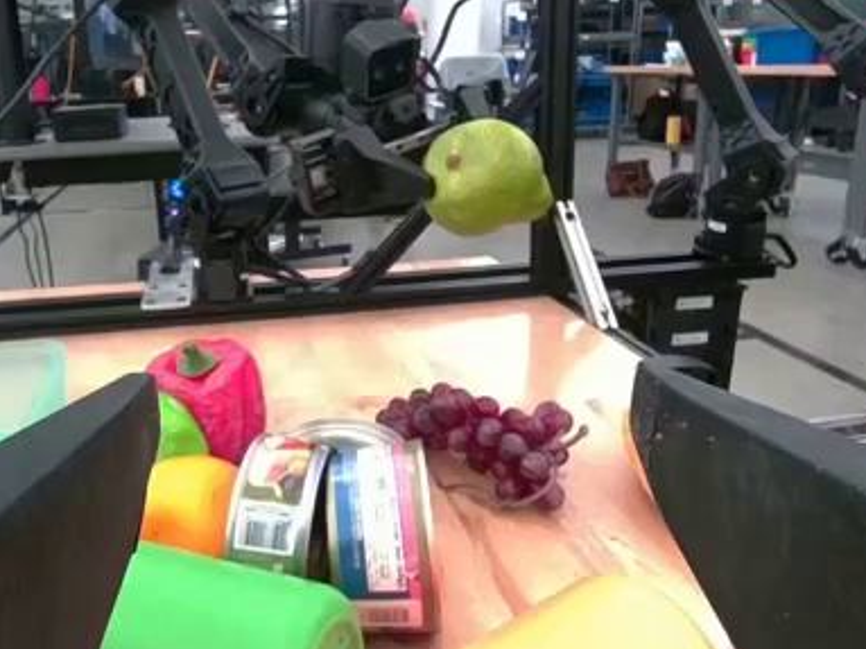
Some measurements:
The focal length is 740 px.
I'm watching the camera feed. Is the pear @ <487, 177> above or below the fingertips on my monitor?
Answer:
above
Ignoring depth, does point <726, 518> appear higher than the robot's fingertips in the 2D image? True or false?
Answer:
false
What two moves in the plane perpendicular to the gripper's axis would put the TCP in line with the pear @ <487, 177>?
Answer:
3.4 in to the right; 1.8 in down
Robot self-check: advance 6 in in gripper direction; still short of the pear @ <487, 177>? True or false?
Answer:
true
